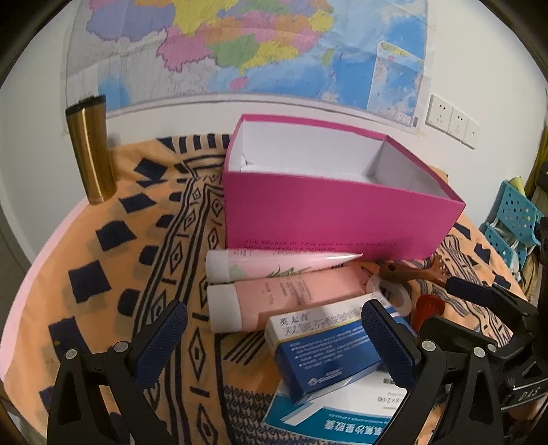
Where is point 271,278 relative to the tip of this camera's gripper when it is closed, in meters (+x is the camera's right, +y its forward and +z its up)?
(-0.003, 0.052, 0.002)

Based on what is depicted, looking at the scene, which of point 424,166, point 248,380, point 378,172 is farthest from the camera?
point 378,172

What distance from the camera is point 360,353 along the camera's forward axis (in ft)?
0.385

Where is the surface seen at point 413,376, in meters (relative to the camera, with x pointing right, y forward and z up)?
(0.051, 0.053, -0.050)

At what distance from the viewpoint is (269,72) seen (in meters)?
0.313

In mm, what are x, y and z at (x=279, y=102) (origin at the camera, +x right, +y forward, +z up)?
(8, 359, 279)

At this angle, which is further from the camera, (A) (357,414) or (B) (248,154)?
(B) (248,154)

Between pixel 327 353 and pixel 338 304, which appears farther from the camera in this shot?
pixel 338 304

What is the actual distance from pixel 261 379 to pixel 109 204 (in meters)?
0.357

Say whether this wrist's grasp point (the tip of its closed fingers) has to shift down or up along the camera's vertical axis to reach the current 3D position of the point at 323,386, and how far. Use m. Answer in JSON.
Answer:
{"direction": "down", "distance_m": 0.047}

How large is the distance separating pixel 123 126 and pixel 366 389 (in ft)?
2.001

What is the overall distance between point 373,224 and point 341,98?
0.322 metres

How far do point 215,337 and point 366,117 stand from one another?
48.6 cm

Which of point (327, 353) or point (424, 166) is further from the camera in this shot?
point (424, 166)

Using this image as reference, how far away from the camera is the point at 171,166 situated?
374 mm

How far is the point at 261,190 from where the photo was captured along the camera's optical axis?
16.5cm

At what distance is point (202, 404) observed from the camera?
11.5 centimetres

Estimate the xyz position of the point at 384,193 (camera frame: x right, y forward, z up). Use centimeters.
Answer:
(9.9, 17.0, 4.4)

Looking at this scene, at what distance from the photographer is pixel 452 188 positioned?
485 millimetres

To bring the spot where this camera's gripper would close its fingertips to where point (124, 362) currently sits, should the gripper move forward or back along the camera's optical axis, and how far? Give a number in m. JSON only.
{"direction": "back", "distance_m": 0.078}

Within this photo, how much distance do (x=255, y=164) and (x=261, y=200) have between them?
24.6 cm

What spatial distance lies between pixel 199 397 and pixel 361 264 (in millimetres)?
220

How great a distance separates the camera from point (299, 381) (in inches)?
3.86

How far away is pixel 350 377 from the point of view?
0.343ft

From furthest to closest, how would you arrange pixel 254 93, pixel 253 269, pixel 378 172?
pixel 378 172, pixel 254 93, pixel 253 269

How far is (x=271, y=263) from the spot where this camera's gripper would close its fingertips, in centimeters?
6.0

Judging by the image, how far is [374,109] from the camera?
1.189 ft
